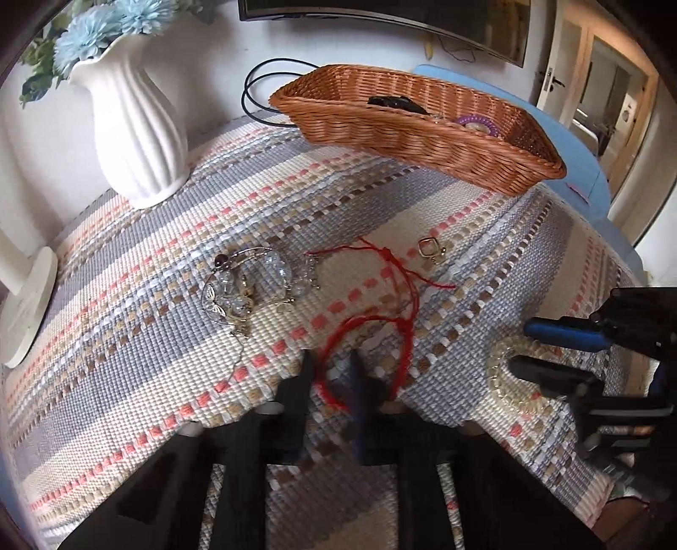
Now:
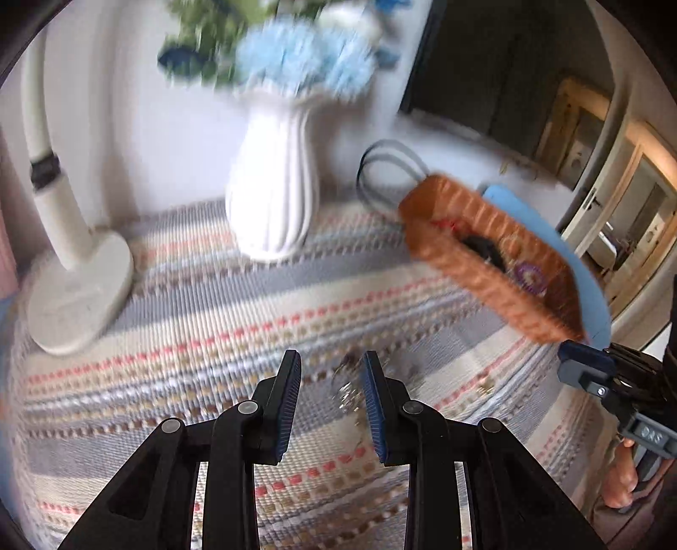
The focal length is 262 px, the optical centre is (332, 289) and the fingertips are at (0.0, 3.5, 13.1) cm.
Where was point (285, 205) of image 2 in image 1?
[138, 149]
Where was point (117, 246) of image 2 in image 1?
[43, 254]
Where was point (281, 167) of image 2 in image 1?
[122, 118]
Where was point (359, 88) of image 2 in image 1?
[156, 18]
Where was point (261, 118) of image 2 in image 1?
[94, 88]
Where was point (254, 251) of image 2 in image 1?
[140, 202]
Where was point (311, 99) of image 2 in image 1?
[117, 47]
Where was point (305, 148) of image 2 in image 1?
[140, 91]
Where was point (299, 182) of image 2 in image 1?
[145, 124]
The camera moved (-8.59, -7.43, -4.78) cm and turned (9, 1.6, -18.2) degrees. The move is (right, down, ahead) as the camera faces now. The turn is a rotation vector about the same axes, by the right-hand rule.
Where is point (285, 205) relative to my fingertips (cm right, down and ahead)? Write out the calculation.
Match in image 1: (138, 149)
Lens distortion: too large to triangulate
Depth ≈ 21.1 cm
Right of the camera ≈ -4.0 cm
Down from the camera ≈ -7.1 cm
Offset = (right, down, depth) - fingertips = (-4.0, -7.1, 21.1) - (0.0, 3.5, 13.1) = (-4.0, -10.6, 8.0) cm
Between the fingers? no
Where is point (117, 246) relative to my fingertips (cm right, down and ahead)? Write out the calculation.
Match in image 1: (43, 254)
Lens distortion: too large to triangulate
Depth ≈ 21.3 cm
Right of the camera ≈ -23.7 cm
Down from the camera ≈ -4.7 cm
Offset = (right, down, depth) - fingertips = (-23.7, -4.7, 21.3) - (0.0, 3.5, 13.1) = (-23.7, -8.2, 8.2) cm
Between the fingers? no
